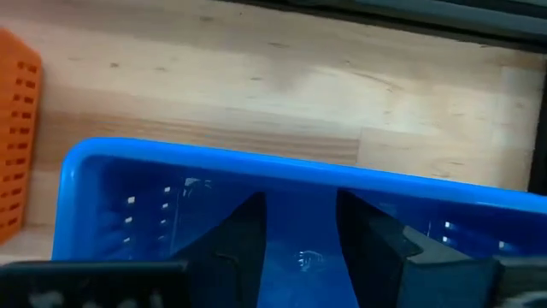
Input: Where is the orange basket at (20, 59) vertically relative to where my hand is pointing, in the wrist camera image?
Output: 0.053 meters up
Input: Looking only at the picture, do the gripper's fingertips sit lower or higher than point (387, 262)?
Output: higher
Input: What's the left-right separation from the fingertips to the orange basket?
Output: 0.122 meters left
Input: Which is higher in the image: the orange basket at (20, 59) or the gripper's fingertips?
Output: the orange basket at (20, 59)
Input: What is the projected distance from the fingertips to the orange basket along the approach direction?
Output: 0.030 meters
